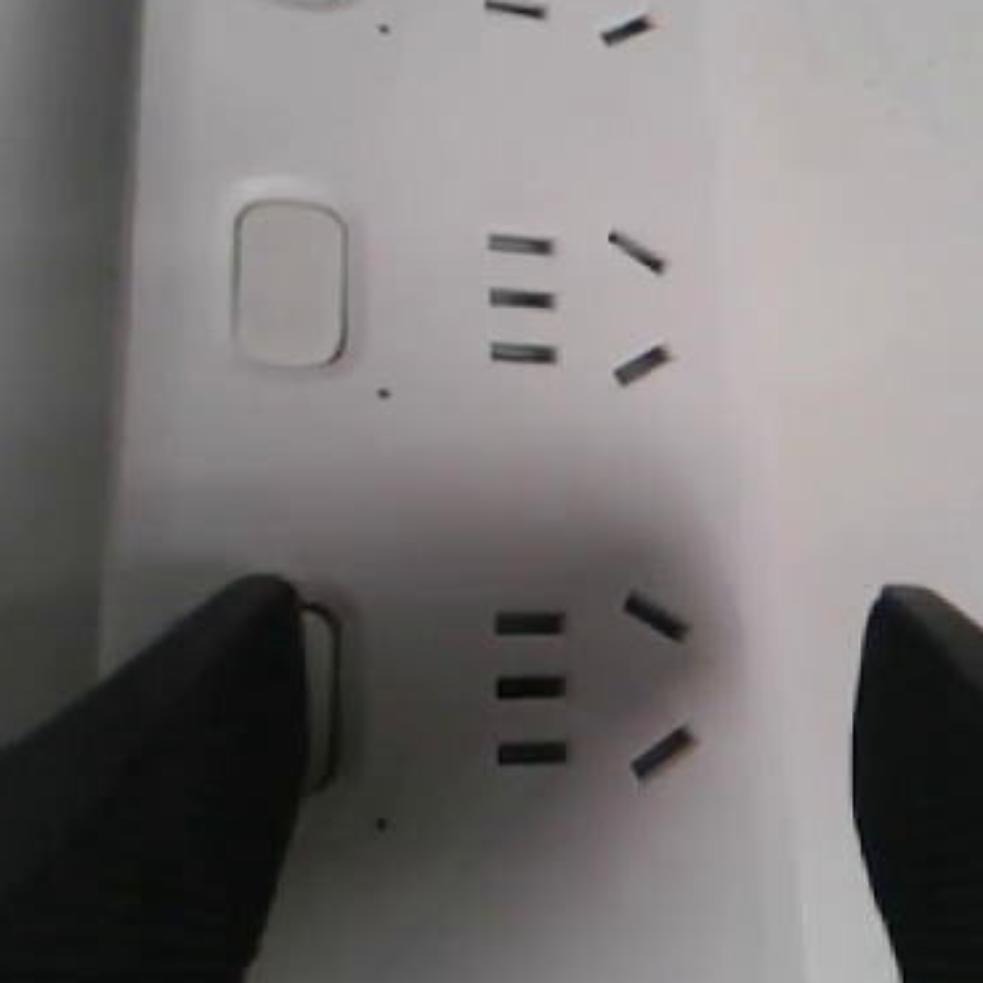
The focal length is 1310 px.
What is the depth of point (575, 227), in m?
0.137
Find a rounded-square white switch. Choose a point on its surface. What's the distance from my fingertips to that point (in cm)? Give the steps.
Where the fingertips would meet: at (580, 748), depth ≈ 12.0 cm
Rounded-square white switch: at (290, 248), depth ≈ 12.7 cm
Forward = object depth - fingertip depth = 12.7 - 12.0 = 0.7 cm
Right of the fingertips ≈ -2.8 cm
Down from the fingertips ≈ -4.7 cm
Total distance = sqrt(forward^2 + right^2 + down^2) = sqrt(0.7^2 + (-2.8)^2 + (-4.7)^2) = 5.5 cm
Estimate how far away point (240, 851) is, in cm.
10.3
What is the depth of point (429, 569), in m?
0.124
